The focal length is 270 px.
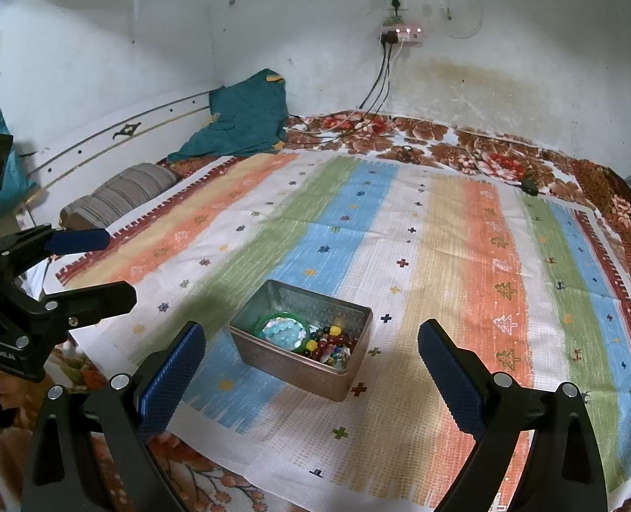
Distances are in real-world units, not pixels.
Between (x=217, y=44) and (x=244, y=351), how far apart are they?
5.009 feet

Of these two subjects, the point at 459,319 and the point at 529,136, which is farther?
the point at 529,136

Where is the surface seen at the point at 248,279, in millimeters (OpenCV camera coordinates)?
(-109, 39, 438)

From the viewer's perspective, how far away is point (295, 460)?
0.211 m

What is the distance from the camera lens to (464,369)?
2.94 inches

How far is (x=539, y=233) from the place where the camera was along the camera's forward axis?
483 millimetres

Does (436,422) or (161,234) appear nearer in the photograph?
(436,422)

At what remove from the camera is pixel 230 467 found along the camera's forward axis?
0.655ft

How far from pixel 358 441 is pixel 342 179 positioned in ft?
2.068

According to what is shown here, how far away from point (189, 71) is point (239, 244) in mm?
1143

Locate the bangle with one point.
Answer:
(282, 330)

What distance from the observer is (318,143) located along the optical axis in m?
0.963

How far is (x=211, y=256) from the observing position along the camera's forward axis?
491 millimetres

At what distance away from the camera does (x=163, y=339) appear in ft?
1.111

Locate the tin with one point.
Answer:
[308, 369]

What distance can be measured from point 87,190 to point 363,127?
113.8 cm

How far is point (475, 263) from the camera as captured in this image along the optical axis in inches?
16.85

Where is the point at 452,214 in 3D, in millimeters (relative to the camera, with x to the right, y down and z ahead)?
(311, -94, 556)

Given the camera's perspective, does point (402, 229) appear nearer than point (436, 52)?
Yes
